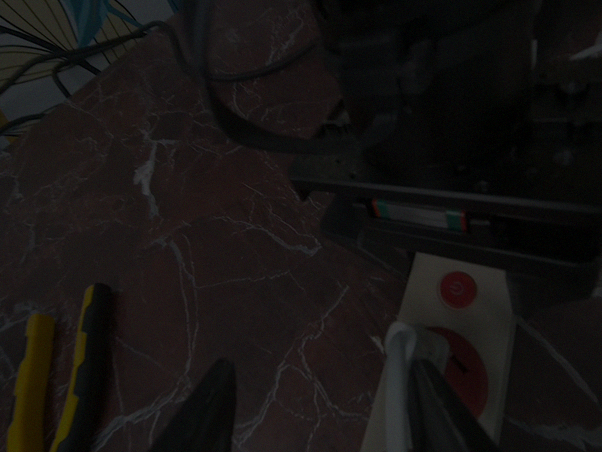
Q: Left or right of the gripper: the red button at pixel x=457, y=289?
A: right
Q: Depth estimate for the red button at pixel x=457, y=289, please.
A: about 15.8cm
